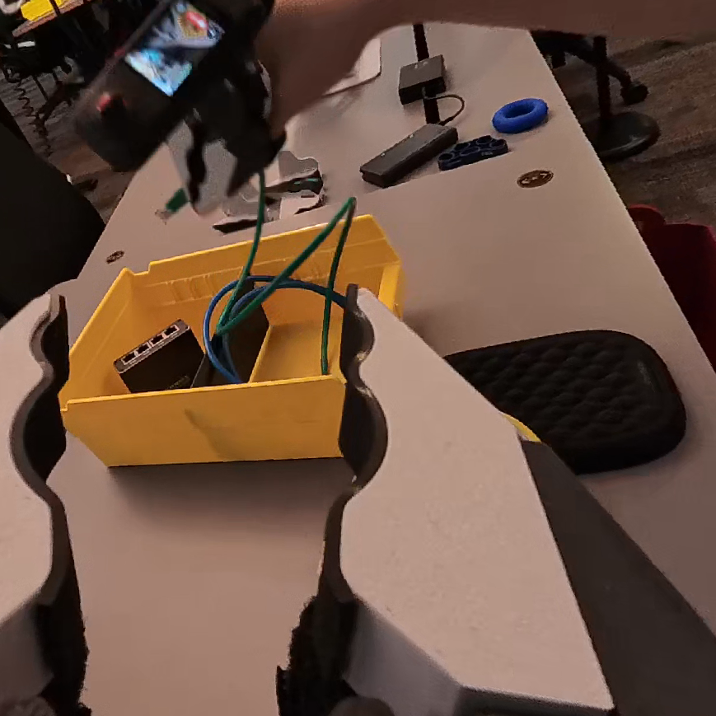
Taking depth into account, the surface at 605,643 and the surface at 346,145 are 1.074 m apart.
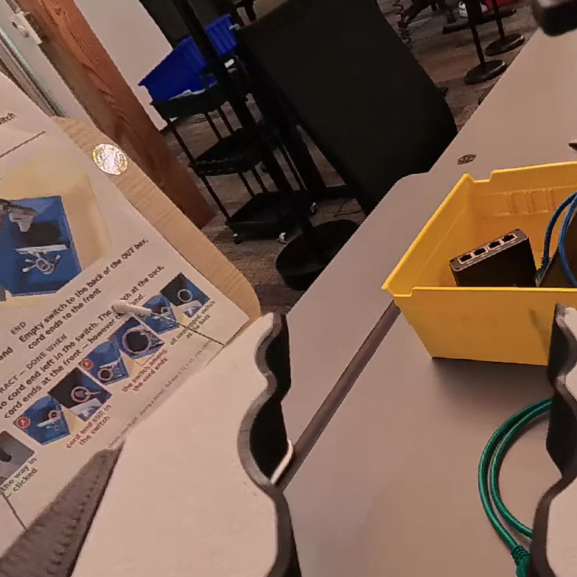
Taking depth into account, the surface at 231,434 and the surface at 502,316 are 0.449 m apart.
